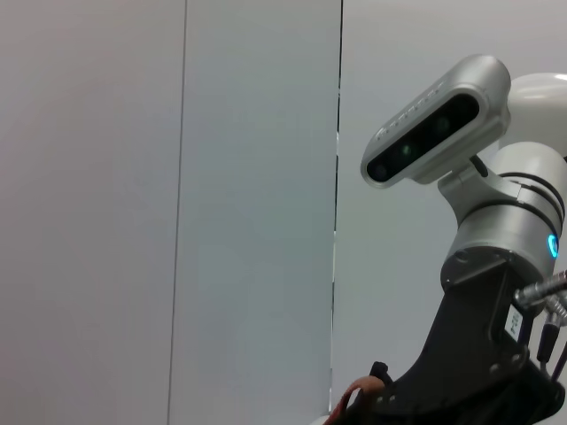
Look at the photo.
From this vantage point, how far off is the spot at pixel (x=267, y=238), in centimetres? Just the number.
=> 73.5
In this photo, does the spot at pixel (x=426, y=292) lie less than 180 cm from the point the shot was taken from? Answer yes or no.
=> yes
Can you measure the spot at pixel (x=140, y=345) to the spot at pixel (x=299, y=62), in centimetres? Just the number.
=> 46.4
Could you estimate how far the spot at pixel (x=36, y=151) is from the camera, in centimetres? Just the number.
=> 45.2
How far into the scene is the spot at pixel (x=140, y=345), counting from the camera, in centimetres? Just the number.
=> 54.6
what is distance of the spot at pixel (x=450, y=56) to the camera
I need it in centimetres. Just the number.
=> 79.9
